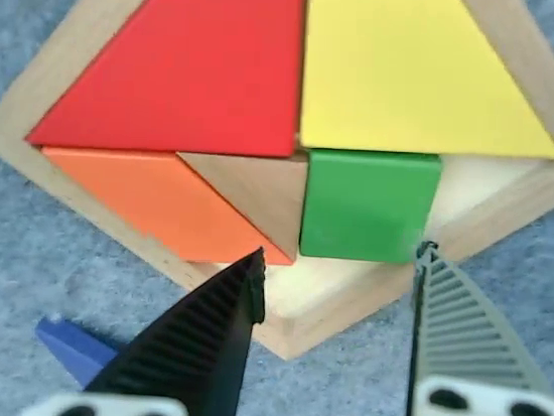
The distance between the lens and the green square at x=368, y=201 is 0.125 metres.
The true width of the green square at x=368, y=201 is 0.035 metres.
The depth of the square wooden tray at x=317, y=317 is 0.157 metres.
Along the camera's viewing axis, the red triangle at x=201, y=65 is 0.106 metres out.
The yellow triangle at x=403, y=55 sits 0.106 metres from the camera.
